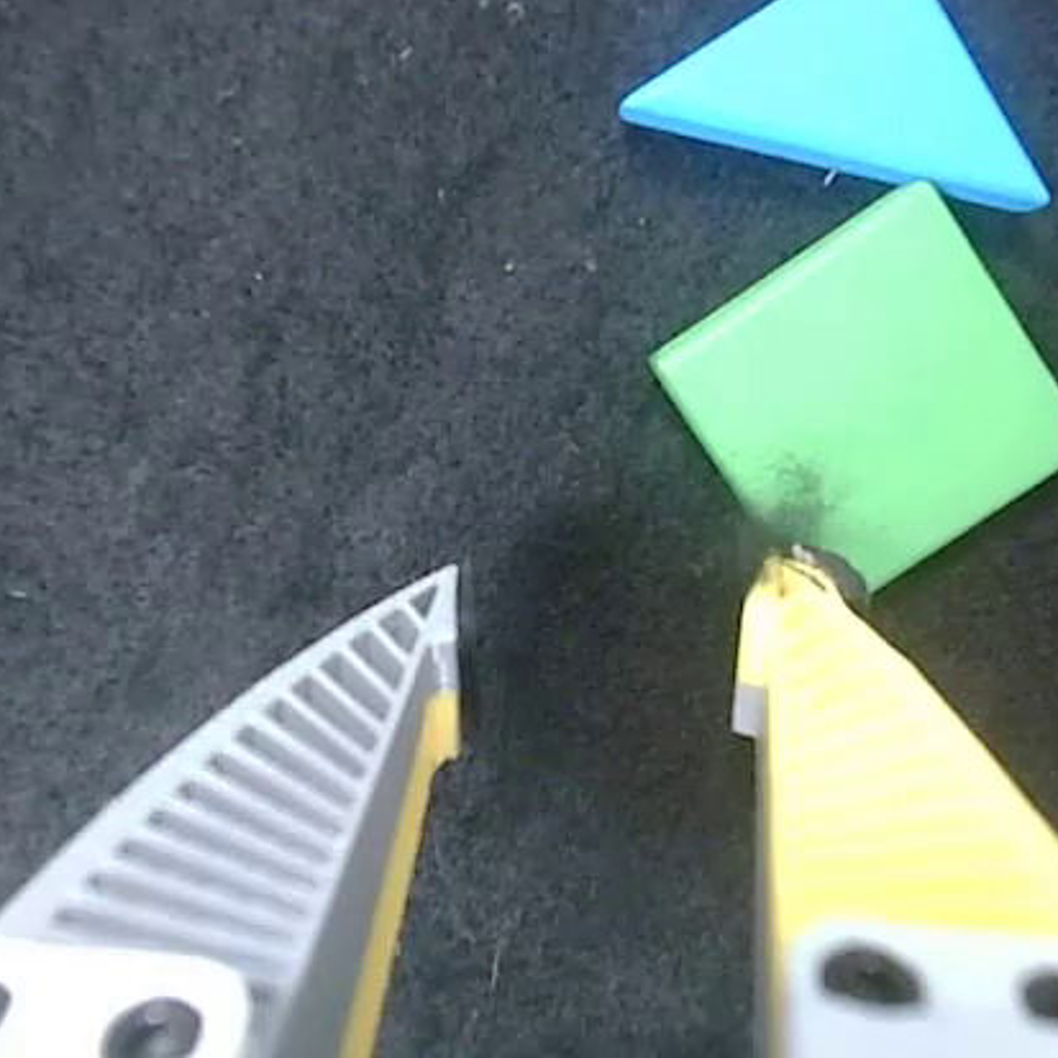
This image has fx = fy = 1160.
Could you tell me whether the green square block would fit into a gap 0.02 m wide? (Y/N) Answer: N.
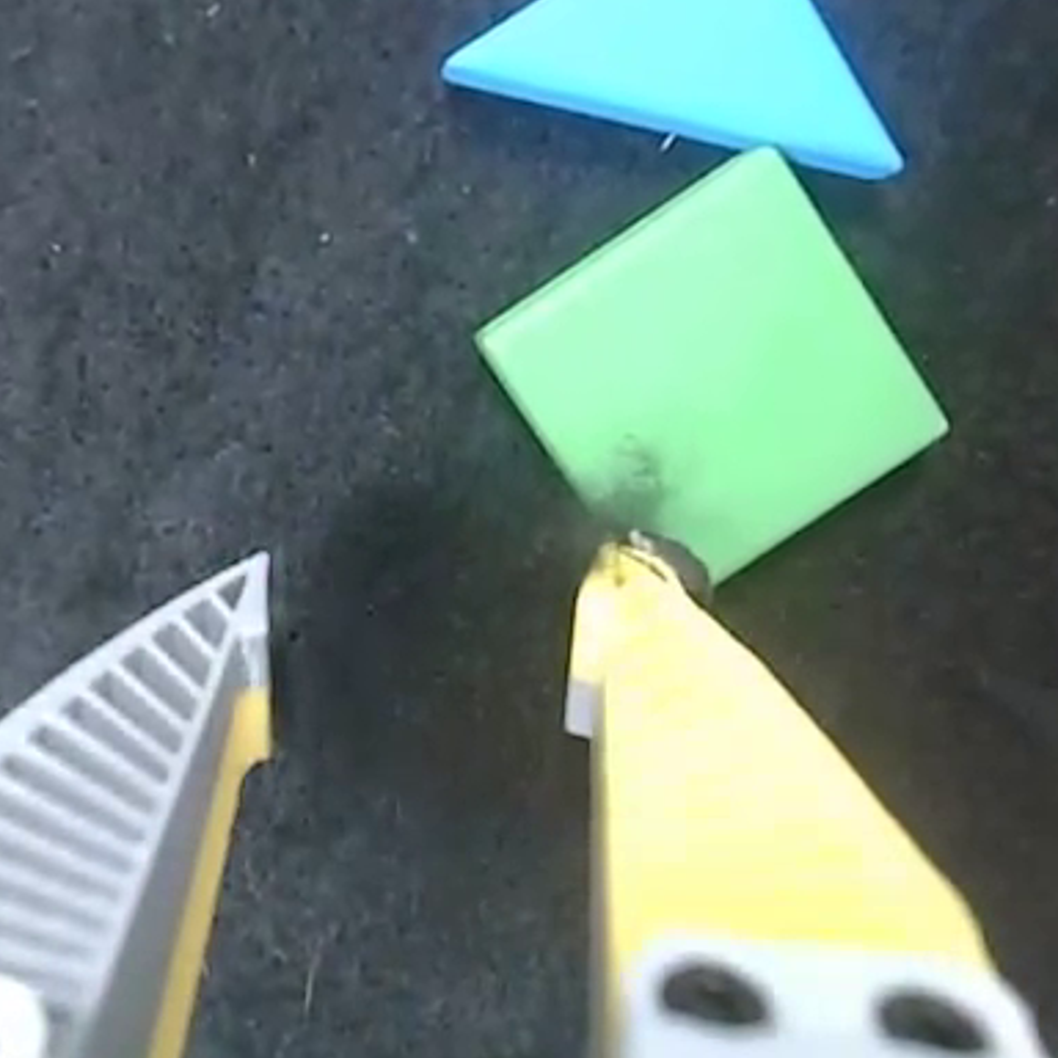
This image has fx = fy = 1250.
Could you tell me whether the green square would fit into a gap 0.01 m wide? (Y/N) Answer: N.
